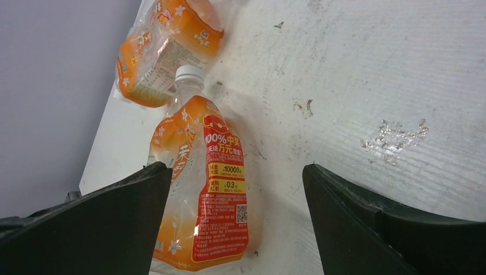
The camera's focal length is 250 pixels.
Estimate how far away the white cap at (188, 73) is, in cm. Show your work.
Real size ≈ 2.8 cm
Edge pixels: (176, 73), (203, 73)
Size in the image = 203 - 176 = 27 px
Depth = focal length * real size / size in the image = 250 * 2.8 / 27 = 25.9 cm
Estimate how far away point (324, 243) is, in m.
0.115
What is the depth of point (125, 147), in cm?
44.5
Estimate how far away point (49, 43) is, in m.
0.510
